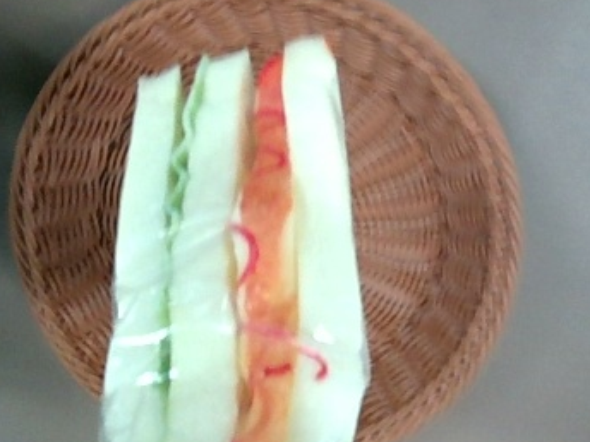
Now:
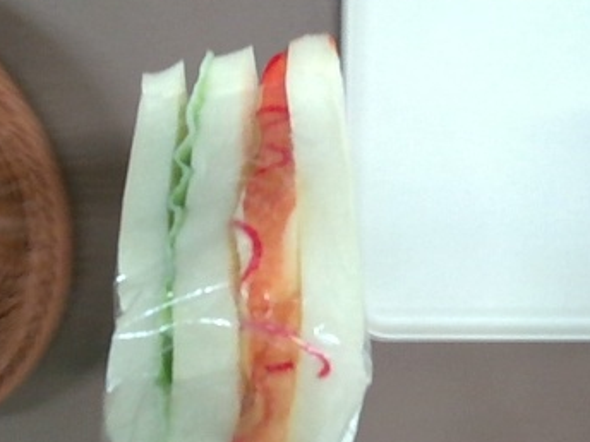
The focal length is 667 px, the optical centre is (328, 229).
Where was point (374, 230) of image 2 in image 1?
out of view
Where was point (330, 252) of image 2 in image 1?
moved
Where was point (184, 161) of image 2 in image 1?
moved
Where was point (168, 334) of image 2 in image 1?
moved
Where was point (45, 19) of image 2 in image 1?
[536, 133]
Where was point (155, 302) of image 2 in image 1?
moved
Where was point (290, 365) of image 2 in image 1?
moved
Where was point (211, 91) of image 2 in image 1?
moved
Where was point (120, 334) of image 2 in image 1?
moved
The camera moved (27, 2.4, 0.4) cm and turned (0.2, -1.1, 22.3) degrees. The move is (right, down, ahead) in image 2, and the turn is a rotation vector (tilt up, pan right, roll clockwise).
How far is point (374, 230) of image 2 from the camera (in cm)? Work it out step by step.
Same point in image 1: out of view, so can't triangulate
Estimated depth ≈ 42.8 cm
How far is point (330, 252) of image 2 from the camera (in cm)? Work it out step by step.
Same point in image 1: it moved, so can't triangulate
Estimated depth ≈ 12.9 cm
